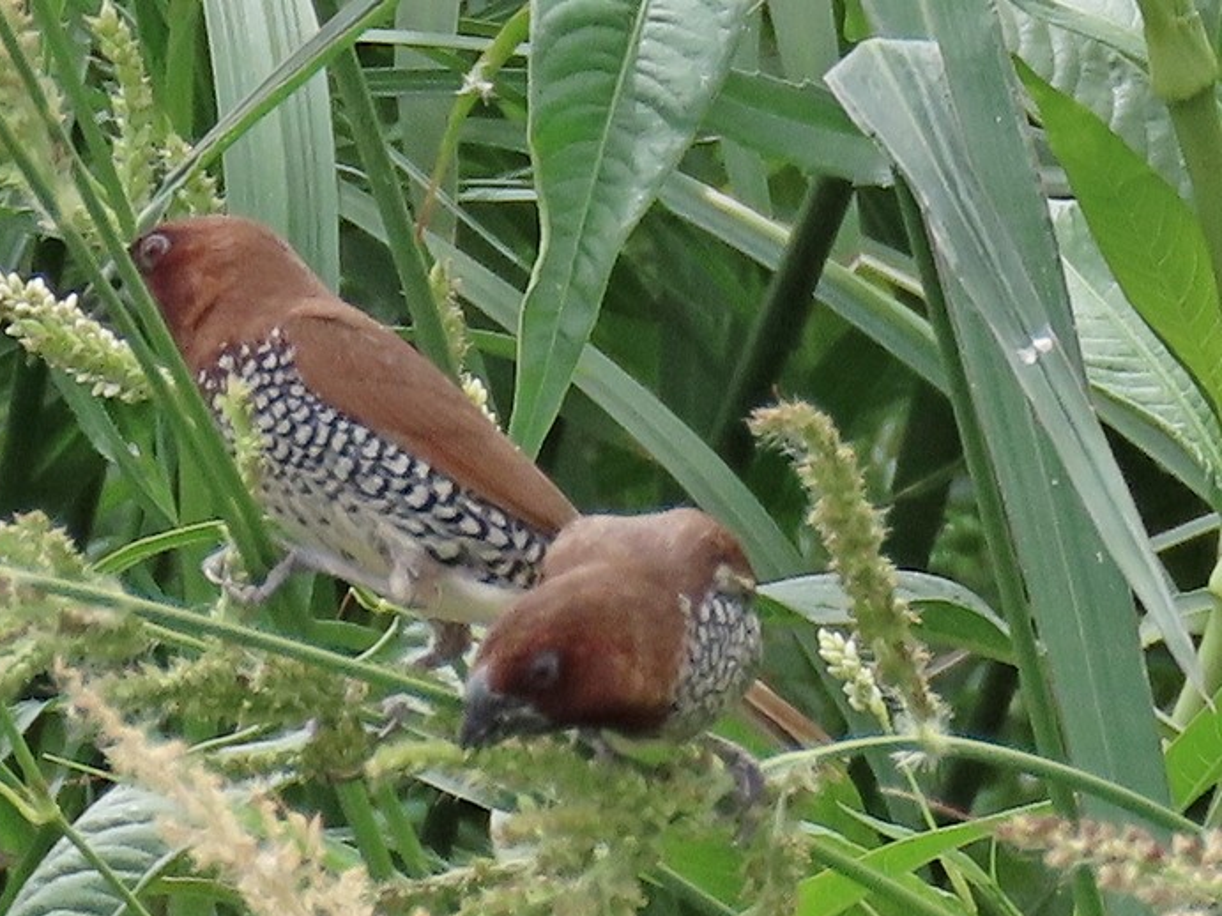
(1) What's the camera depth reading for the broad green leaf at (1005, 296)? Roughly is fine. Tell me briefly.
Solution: 22 in from the camera.
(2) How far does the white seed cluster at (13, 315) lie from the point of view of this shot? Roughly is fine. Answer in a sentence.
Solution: The camera is 26 in from the white seed cluster at (13, 315).
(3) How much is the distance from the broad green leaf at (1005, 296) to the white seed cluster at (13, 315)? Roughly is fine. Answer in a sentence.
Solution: They're about 8 in apart.
